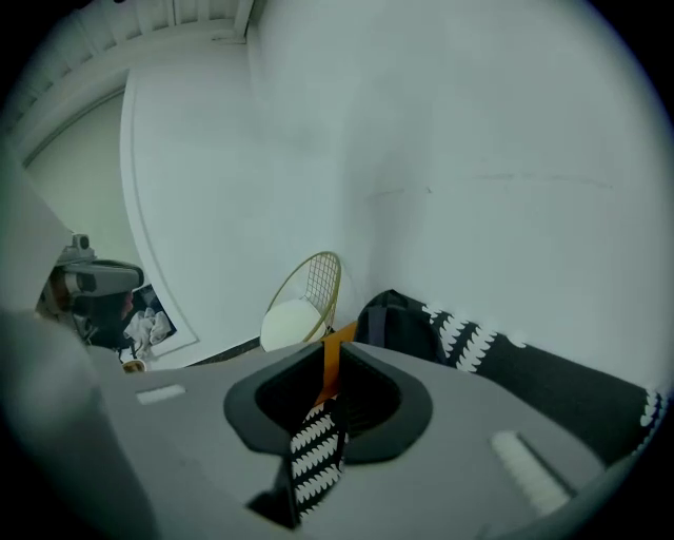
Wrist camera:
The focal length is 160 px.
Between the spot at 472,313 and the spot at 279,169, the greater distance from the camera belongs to the spot at 279,169.
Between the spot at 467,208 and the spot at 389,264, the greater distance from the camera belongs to the spot at 389,264.
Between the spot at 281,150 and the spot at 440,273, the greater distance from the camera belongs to the spot at 281,150.
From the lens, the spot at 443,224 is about 32.6 cm away.
